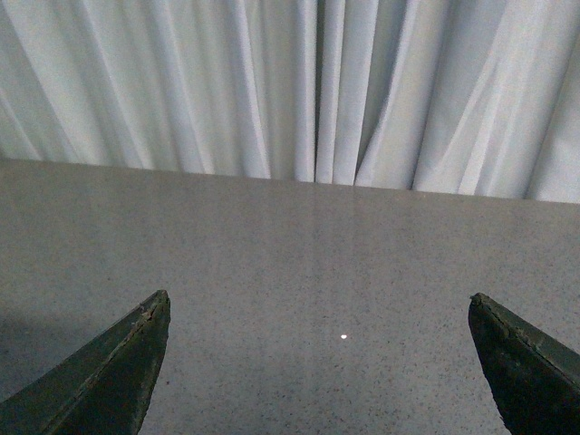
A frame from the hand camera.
<question>In terms of depth, which comes first from the camera: the spot at pixel x=67, y=172 or the spot at pixel x=191, y=256?</question>
<answer>The spot at pixel x=191, y=256</answer>
<question>Q: distance between the spot at pixel x=67, y=172 and the spot at pixel x=434, y=62?</question>
<answer>Approx. 73.8 cm</answer>
<question>distance from camera to the spot at pixel x=81, y=259?</question>
<answer>Approx. 50.8 cm</answer>
<question>I want to know how far the spot at pixel x=3, y=244 is from the spot at pixel x=81, y=259.</question>
<answer>Approx. 14.4 cm</answer>
<question>Tell me the distance from the viewpoint to the spot at pixel x=352, y=126.</question>
<answer>Approx. 58.7 cm</answer>
<question>What's the camera's distance to the spot at pixel x=434, y=62?</question>
<answer>Approx. 52.1 cm</answer>
<question>Tell me how far into the scene the spot at pixel x=3, y=244 sits, measured from the camera.</question>
<answer>Approx. 54.1 cm</answer>
